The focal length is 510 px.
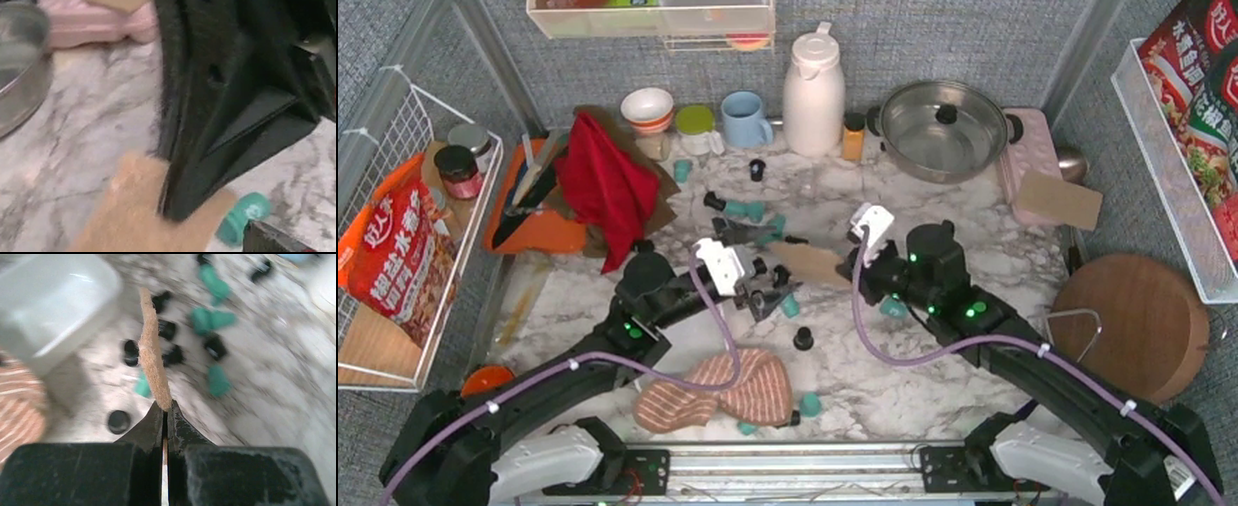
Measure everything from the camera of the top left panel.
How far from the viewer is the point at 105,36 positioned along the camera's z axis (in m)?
0.70

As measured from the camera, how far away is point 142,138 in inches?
22.23

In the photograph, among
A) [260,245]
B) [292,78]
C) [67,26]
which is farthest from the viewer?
[67,26]

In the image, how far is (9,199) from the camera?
1.780 feet

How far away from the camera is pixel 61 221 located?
50.0 cm

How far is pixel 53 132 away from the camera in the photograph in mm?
614

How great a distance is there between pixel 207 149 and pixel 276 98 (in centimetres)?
3.6

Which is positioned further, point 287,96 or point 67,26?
point 67,26

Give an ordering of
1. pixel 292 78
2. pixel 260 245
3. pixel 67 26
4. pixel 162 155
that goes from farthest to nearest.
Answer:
pixel 67 26, pixel 162 155, pixel 292 78, pixel 260 245

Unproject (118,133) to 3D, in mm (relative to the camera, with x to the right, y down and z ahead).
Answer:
(-58, 9, 582)

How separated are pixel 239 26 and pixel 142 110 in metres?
0.42

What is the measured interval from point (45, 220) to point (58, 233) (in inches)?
1.05

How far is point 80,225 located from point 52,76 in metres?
0.25

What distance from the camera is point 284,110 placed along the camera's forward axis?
0.770 ft

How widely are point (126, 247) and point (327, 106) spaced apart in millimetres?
107

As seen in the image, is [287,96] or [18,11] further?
[18,11]

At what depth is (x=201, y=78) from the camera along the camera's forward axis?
20.4 cm

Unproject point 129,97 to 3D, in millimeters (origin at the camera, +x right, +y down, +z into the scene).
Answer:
(-48, -34, 628)

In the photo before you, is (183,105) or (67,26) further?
(67,26)

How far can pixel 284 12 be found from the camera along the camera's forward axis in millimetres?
189

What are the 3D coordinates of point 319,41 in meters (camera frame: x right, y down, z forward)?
(0.055, -0.030, 0.196)

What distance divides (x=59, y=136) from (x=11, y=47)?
0.22 metres

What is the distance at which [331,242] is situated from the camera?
418 mm
